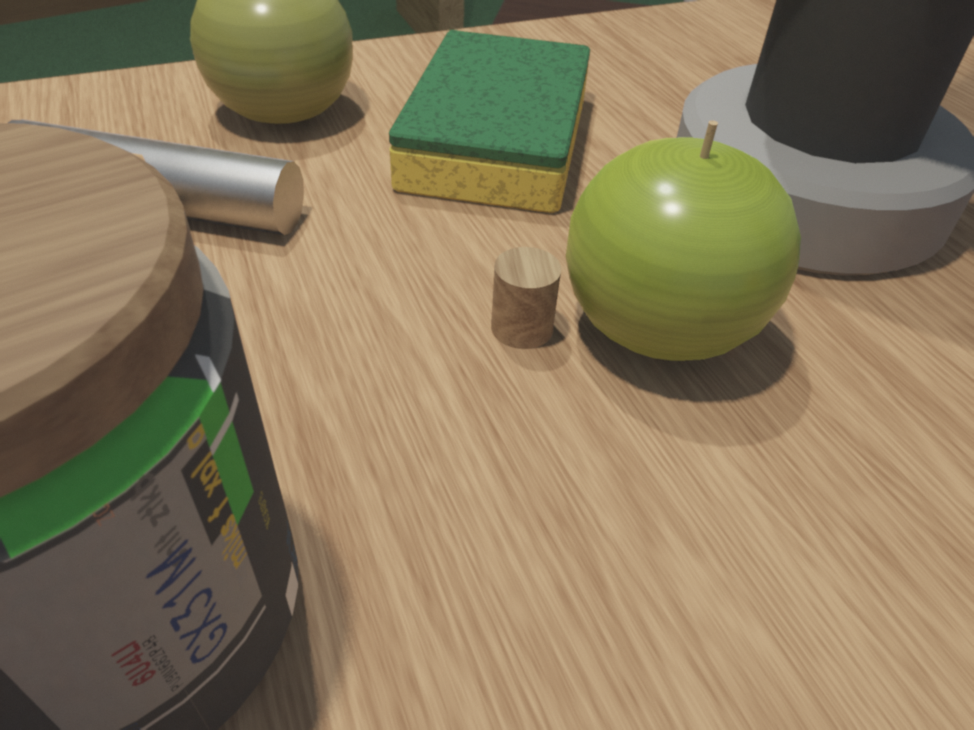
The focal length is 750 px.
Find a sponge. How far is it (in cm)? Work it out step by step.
Position in the image: (492, 122)
Endpoints: (404, 106), (576, 130)
Size in the image = √((576 - 404)² + (130 - 106)²) = 174 px
Actual size ≈ 7.0 cm
Depth = focal length × actual size / size in the image = 750 × 7.0 / 174 = 30.2 cm
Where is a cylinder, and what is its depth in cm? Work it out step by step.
Position in the image: (524, 297)
Endpoints: (521, 348), (529, 247)
Size in the image = √((529 - 521)² + (348 - 247)²) = 101 px
Actual size ≈ 3.2 cm
Depth = focal length × actual size / size in the image = 750 × 3.2 / 101 = 23.8 cm
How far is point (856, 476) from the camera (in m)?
0.21
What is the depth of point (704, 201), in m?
0.20
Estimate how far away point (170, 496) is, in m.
0.11
